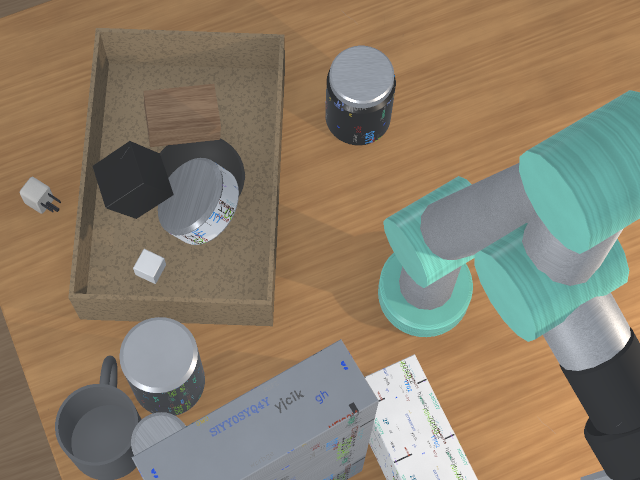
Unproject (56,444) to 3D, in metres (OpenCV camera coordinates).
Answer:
(-0.264, 0.205, 1.344)

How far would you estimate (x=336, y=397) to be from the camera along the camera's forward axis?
1050mm

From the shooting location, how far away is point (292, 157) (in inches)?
57.24

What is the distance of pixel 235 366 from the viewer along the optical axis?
1373mm

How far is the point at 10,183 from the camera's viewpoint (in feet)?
4.72

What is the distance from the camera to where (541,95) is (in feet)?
4.87

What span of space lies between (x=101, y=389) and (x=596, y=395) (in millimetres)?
533

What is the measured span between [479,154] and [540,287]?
0.57m

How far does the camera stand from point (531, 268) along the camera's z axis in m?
0.90

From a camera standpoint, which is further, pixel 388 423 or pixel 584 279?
pixel 388 423

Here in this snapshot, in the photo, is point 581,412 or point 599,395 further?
point 581,412

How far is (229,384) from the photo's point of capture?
4.485 ft

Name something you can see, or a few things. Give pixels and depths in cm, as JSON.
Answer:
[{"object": "can", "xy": [199, 201], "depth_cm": 133.5}, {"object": "charger", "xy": [38, 196], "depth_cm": 139.6}]

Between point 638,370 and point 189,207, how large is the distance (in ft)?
1.79

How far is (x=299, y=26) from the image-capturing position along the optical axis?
150.9cm

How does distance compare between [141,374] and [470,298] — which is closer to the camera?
[141,374]

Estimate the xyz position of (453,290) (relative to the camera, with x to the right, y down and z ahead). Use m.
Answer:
(0.136, 0.052, 1.368)

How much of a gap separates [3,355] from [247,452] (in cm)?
115.8
